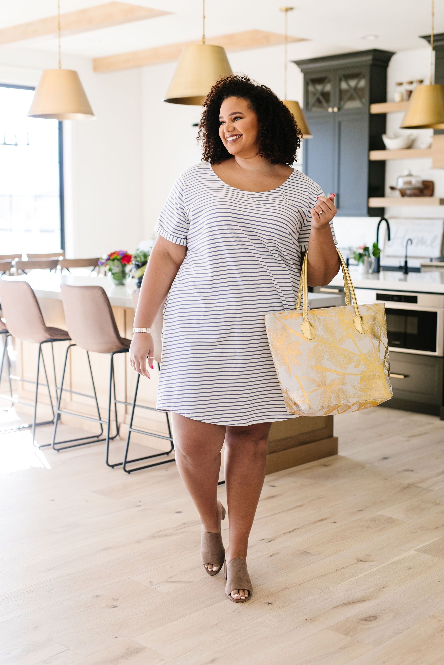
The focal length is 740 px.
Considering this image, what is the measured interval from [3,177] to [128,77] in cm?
197

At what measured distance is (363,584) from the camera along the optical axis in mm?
2335

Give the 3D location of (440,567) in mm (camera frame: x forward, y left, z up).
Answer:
(2453, -727, -784)

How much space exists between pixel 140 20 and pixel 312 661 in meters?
5.46

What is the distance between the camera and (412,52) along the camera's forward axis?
6.42 metres

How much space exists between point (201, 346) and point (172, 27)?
17.0 feet

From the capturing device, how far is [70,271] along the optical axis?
24.9 feet

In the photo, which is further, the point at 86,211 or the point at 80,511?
the point at 86,211

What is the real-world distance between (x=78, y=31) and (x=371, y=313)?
535 centimetres

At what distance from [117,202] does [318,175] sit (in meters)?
2.75

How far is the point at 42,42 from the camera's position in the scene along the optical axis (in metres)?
7.42

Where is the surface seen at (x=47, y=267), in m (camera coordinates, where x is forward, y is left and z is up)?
(6.08, 1.44, 0.54)

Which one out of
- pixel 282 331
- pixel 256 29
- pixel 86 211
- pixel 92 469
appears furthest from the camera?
pixel 86 211

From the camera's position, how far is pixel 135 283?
4.60m

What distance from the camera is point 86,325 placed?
359cm

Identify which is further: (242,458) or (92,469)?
(92,469)

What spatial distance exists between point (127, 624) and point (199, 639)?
8.9 inches

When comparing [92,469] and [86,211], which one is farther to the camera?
[86,211]

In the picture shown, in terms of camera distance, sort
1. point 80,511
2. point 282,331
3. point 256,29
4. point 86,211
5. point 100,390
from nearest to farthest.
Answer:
point 282,331
point 80,511
point 100,390
point 256,29
point 86,211

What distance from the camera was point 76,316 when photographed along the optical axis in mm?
3623

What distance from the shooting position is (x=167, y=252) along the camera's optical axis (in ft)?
7.12

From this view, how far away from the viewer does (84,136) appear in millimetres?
8249

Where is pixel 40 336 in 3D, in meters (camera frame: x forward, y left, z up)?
(3.93, 0.97, -0.02)
